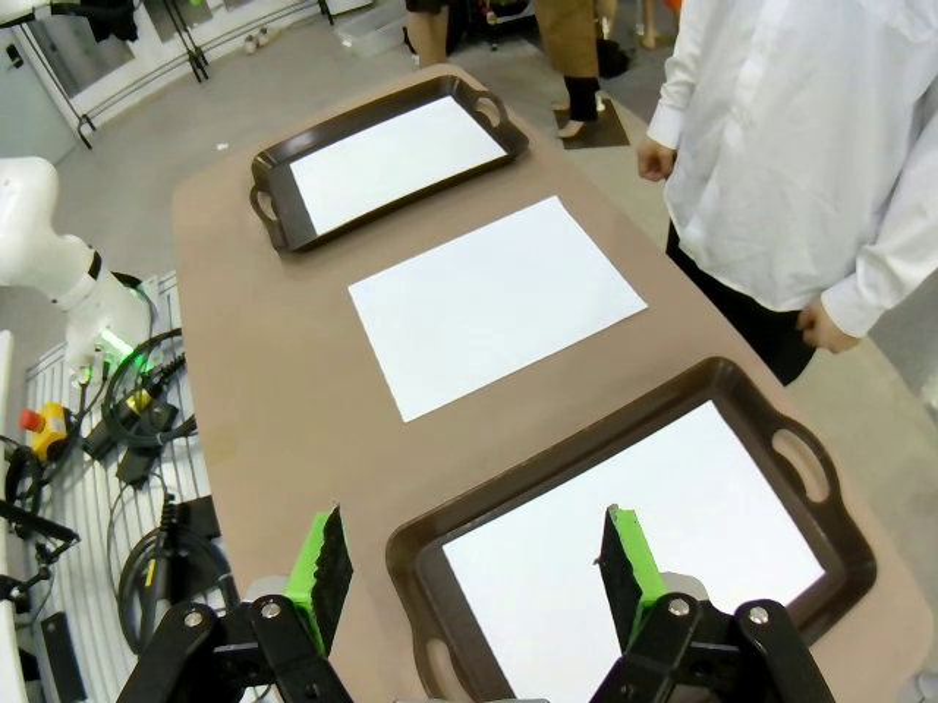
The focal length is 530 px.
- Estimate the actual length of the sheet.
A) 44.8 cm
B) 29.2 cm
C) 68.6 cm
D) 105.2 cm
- B)
